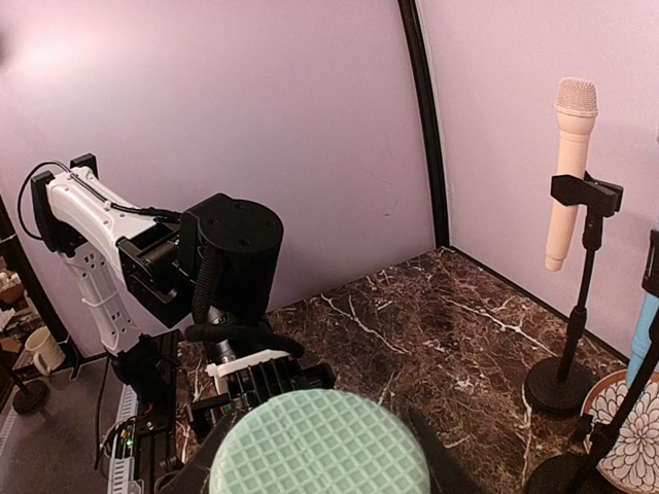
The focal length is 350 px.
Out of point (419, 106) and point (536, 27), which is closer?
point (536, 27)

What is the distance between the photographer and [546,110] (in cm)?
47.0

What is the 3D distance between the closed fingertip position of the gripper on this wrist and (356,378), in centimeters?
49.3

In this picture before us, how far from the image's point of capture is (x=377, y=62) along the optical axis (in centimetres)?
72.0

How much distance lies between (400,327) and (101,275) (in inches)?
20.62

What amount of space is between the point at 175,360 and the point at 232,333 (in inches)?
21.46

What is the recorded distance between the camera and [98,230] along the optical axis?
11.77 inches

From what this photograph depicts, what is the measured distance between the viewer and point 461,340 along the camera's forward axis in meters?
0.572

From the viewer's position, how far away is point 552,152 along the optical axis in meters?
0.490

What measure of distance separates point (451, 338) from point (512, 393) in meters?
0.163

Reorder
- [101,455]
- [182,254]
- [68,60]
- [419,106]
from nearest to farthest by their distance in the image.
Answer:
[182,254]
[101,455]
[68,60]
[419,106]

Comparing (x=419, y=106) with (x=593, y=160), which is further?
(x=419, y=106)

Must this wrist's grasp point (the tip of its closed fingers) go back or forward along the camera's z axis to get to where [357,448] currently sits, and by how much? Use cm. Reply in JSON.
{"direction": "back", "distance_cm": 1.9}

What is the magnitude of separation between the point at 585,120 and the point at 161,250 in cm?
41.5

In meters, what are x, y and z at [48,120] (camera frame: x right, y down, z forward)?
(-0.556, -0.261, 0.543)

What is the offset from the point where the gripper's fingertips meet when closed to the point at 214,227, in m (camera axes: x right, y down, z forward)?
(-0.067, -0.065, 0.123)

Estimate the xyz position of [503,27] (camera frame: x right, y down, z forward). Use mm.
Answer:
(319, -385, 475)

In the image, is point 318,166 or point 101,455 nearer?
point 101,455

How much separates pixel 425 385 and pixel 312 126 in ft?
1.826

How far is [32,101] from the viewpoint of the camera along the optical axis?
51.5 cm

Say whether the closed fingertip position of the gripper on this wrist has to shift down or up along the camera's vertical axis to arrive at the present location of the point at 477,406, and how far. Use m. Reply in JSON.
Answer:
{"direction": "down", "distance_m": 0.178}

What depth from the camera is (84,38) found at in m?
0.511

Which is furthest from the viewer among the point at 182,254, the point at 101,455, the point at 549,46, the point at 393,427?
the point at 101,455

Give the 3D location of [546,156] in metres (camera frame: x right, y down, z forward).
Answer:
(0.390, -0.157, 0.508)

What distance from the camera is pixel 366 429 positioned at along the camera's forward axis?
0.079 meters

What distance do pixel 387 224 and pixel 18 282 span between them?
1.235m

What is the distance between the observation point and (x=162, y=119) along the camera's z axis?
0.628 meters
